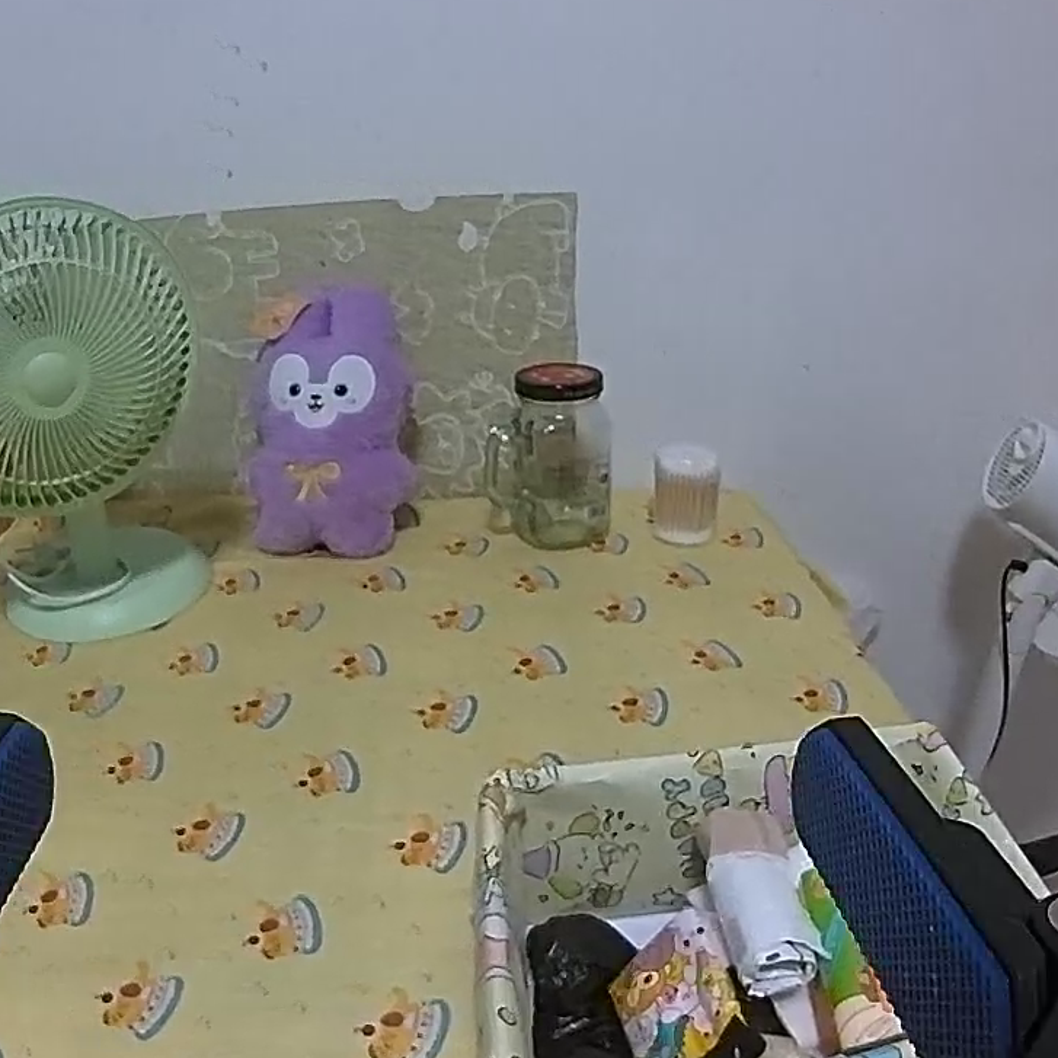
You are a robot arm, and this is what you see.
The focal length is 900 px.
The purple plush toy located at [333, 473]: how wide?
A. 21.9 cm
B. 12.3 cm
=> B
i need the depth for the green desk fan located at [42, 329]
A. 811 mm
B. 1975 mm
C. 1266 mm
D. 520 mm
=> D
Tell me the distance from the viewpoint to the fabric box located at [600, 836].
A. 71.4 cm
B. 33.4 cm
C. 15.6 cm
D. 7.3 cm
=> B
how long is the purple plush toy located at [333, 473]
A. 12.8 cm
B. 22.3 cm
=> B
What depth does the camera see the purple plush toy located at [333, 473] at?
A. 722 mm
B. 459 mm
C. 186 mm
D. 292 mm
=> A
